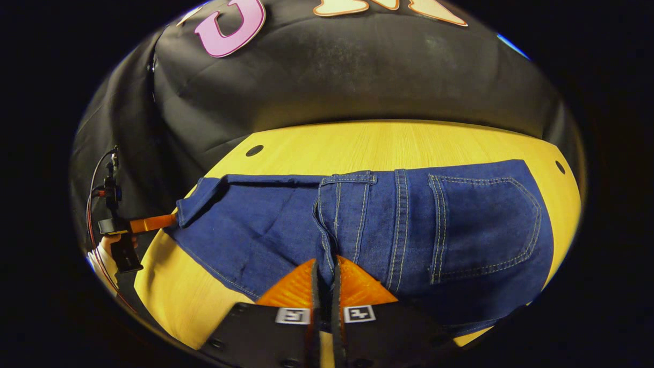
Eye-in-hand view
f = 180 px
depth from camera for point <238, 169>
Seen from the camera, point <238, 169> lies at a depth of 0.40 m.
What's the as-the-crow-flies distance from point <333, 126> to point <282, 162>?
Point <282, 162> lies at a distance from point <333, 126> of about 0.17 m.
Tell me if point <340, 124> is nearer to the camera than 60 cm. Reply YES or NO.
YES
